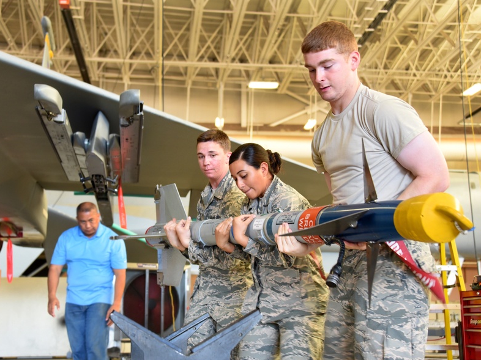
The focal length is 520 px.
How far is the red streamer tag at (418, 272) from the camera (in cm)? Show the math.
Edge pixels: (387, 241), (446, 302)
Actual size ≈ 31.2 cm
Size in the image = √((446 - 387)² + (302 - 241)²) = 85 px
Depth = focal length · actual size / size in the image = 520 · 31.2 / 85 = 190.9 cm
